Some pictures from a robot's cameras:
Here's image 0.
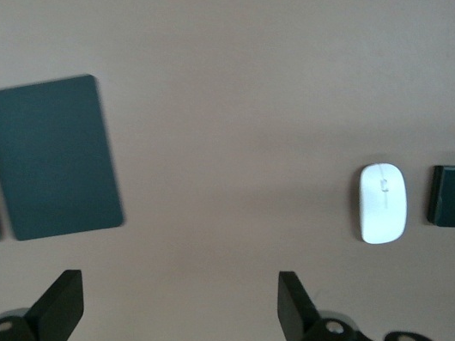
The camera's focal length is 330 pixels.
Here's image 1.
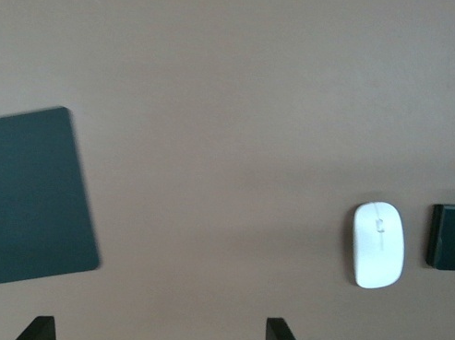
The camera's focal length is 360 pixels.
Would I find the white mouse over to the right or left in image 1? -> right
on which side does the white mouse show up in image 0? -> right
